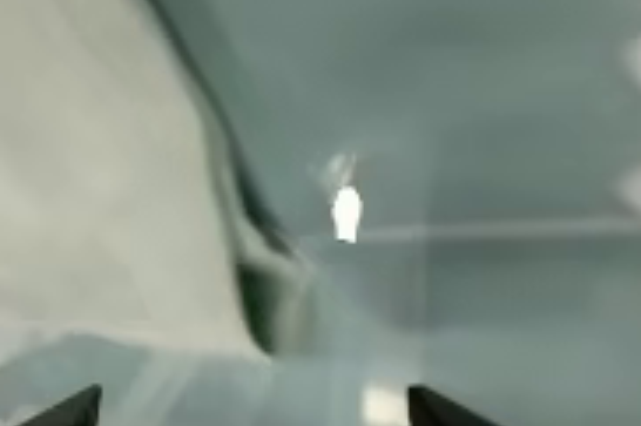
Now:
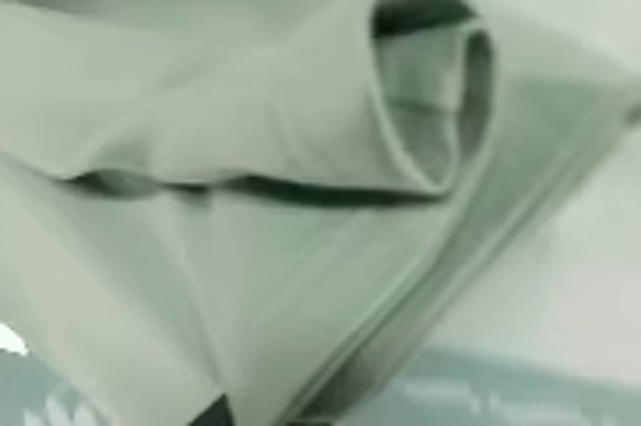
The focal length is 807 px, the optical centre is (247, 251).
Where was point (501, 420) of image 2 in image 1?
out of view
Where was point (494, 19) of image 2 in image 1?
out of view
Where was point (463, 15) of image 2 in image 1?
out of view
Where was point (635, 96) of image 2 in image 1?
out of view
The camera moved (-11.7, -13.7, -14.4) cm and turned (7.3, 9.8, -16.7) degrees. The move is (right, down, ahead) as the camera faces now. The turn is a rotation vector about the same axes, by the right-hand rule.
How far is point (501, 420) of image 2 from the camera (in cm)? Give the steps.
Match in image 1: out of view, so can't triangulate
Depth by eye: about 26.8 cm
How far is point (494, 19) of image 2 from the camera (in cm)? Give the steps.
Match in image 1: out of view, so can't triangulate
Depth by eye: about 21.7 cm
